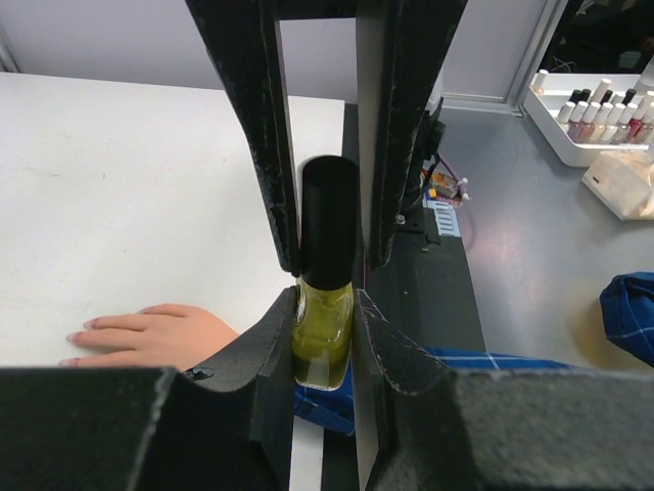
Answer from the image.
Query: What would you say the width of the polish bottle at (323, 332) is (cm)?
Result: 1.5
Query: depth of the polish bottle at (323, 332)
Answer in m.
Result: 0.118
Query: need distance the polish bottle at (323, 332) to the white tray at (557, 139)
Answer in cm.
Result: 71.4
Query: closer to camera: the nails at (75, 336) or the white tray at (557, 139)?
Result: nails
